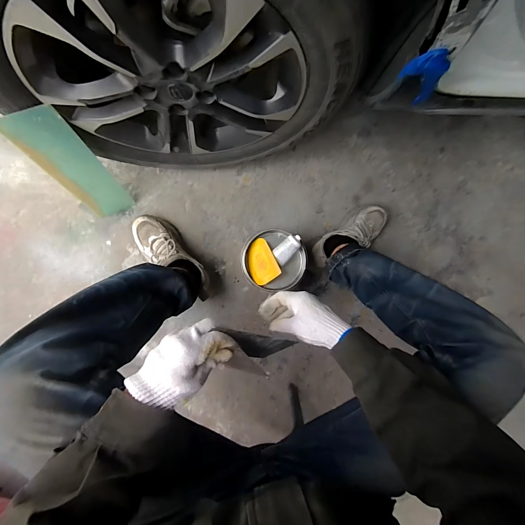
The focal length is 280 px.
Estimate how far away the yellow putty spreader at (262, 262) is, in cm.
64.5
